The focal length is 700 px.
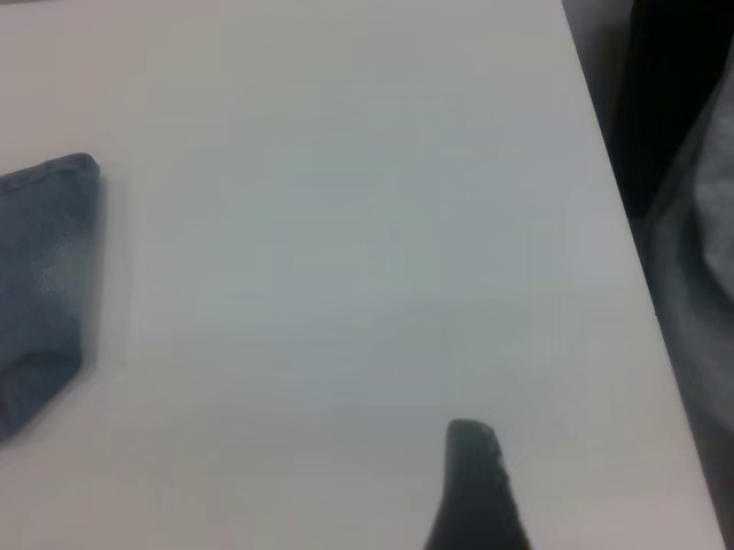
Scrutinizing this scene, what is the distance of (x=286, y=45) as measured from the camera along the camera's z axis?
545 millimetres

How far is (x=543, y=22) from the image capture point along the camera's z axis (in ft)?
1.772

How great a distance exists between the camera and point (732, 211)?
41.8cm

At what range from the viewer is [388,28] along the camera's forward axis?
0.548 m

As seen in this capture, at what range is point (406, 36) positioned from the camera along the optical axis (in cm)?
54.2

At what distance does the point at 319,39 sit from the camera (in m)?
0.546
